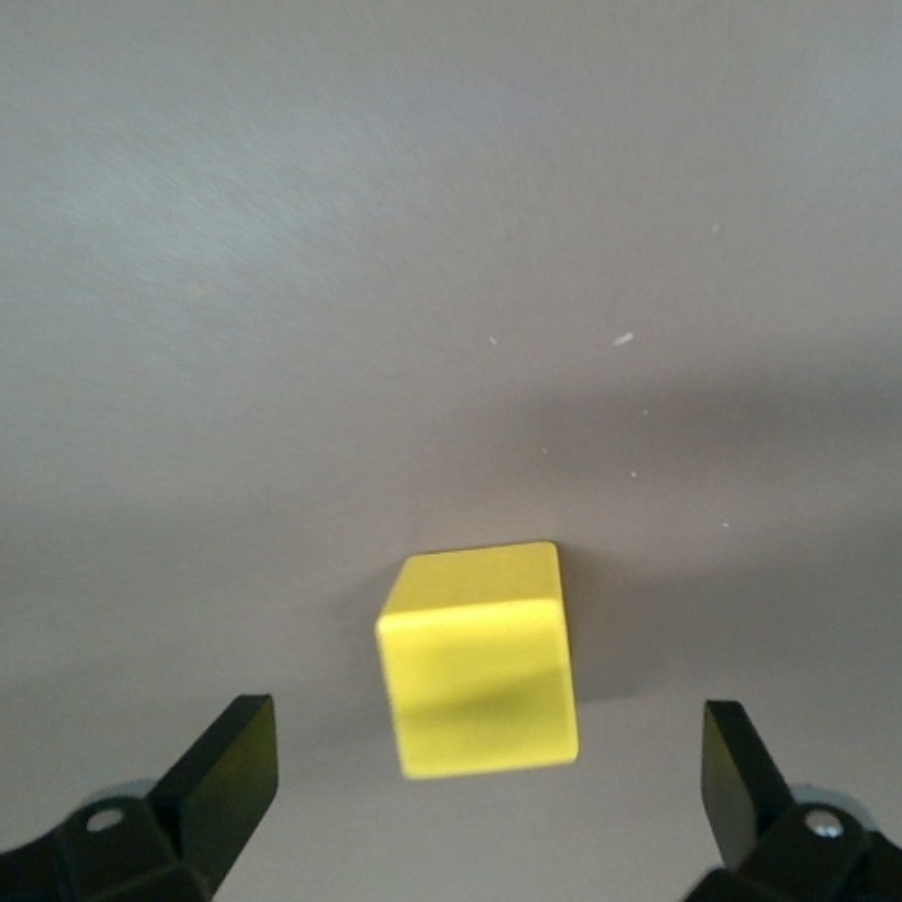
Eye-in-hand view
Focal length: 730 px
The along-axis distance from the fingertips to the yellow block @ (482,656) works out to 2.4 cm.
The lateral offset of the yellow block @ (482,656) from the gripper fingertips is 0.5 cm to the left.
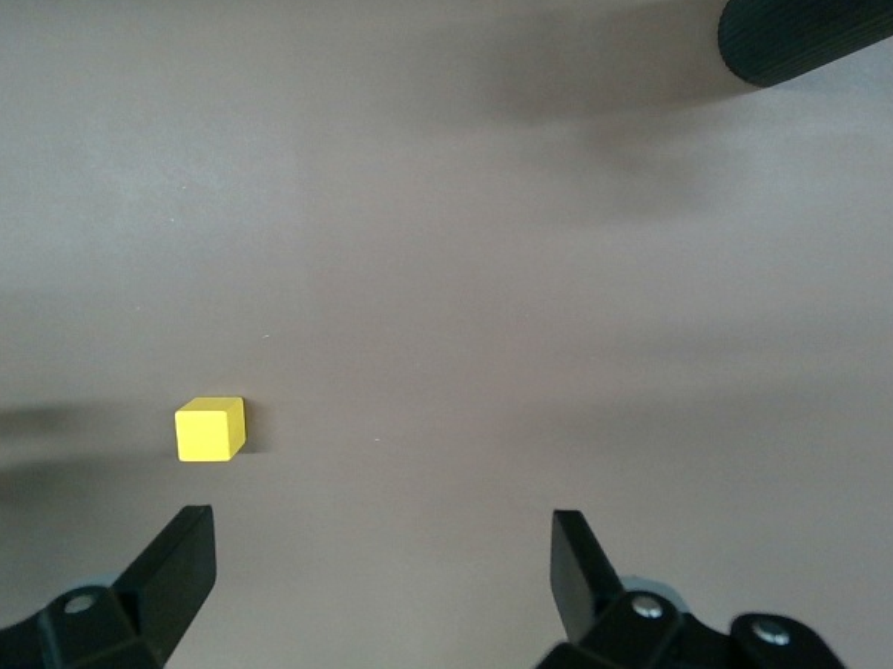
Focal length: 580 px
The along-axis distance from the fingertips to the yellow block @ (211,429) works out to 36.0 cm.
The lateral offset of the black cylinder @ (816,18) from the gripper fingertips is 28.1 cm to the right.
